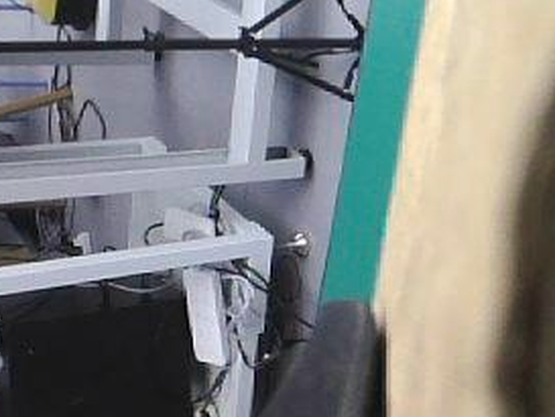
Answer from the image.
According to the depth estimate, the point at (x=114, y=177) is 2.37 m from the camera.
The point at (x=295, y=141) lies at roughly 2.56 m from the camera.
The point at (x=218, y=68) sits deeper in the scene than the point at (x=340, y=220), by 2.31 m.
